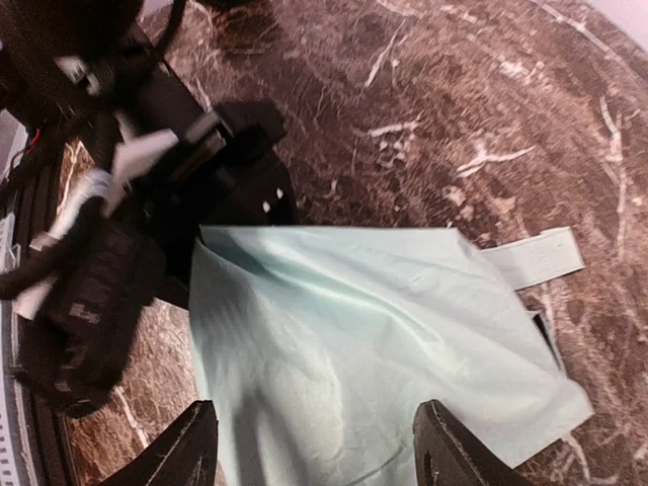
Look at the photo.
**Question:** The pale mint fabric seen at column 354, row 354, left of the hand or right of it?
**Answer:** Right.

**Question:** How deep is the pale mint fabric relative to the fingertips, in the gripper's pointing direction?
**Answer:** 46mm.

